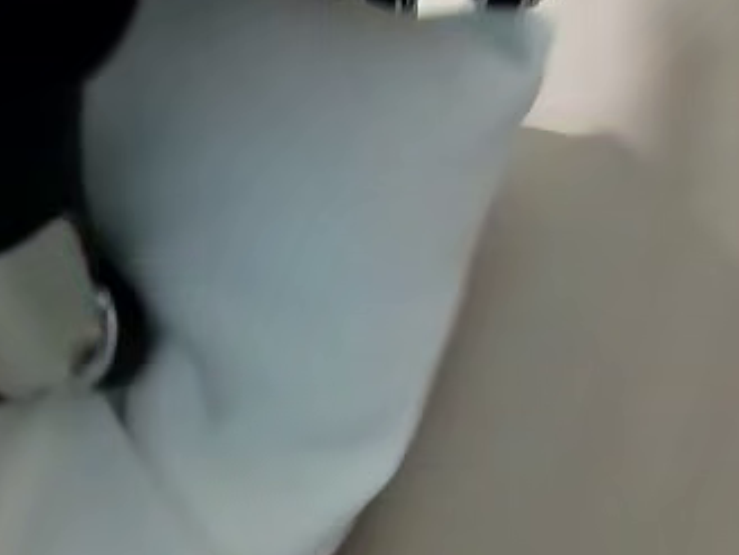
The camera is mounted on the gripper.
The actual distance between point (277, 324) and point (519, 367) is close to 6.8 cm.
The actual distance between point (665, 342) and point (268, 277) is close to 9.2 cm.
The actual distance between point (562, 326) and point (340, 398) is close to 6.7 cm.
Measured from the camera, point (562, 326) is 13.4 cm away.
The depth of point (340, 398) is 8.0 cm.
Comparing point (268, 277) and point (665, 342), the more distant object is point (665, 342).
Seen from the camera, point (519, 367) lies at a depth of 13.1 cm.
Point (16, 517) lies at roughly 7.0 cm from the camera.
